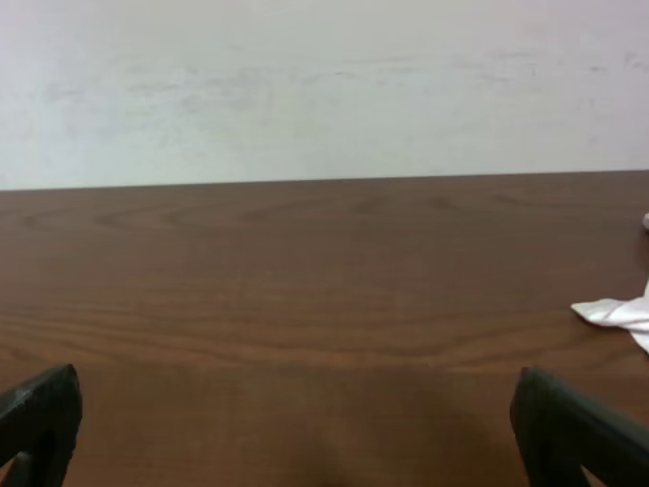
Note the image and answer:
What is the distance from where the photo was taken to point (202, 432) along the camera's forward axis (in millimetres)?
272

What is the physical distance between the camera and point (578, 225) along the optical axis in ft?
1.50

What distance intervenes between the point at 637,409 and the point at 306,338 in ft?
0.70

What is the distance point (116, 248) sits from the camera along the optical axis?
0.47m

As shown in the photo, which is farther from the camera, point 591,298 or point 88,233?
point 88,233

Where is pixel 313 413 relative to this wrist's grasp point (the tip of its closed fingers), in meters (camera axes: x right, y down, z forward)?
(-0.001, 0.074, 0.187)

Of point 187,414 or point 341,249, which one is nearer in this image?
point 187,414

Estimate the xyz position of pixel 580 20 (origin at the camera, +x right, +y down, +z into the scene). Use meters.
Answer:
(0.279, -0.243, 0.495)

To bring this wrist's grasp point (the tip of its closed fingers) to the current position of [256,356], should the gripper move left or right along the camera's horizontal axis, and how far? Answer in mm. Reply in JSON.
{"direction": "left", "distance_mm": 45}

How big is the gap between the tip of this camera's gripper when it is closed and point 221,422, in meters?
0.21

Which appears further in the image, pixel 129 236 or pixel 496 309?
pixel 129 236

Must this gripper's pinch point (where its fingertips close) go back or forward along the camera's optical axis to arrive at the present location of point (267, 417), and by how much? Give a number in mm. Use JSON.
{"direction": "forward", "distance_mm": 185}

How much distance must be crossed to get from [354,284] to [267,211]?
0.18m

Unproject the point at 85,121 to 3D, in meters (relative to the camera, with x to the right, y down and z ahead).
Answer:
(-0.330, -0.169, 0.582)

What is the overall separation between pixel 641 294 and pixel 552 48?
0.30 metres

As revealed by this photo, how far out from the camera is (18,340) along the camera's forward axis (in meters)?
0.35

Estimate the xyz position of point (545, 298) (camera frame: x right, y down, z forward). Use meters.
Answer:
(0.178, 0.044, 0.365)

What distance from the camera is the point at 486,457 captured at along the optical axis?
0.25m

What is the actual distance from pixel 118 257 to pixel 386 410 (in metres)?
0.33

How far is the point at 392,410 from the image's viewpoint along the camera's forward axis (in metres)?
0.28

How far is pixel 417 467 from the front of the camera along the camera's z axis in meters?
0.25

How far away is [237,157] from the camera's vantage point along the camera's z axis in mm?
595

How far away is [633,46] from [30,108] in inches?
29.68

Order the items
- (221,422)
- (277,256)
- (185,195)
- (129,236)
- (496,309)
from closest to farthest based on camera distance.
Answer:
(221,422) < (496,309) < (277,256) < (129,236) < (185,195)

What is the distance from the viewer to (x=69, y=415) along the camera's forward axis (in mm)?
88

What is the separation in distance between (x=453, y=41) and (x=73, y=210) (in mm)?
523

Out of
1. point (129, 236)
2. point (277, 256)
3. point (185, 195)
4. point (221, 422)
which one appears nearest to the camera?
point (221, 422)
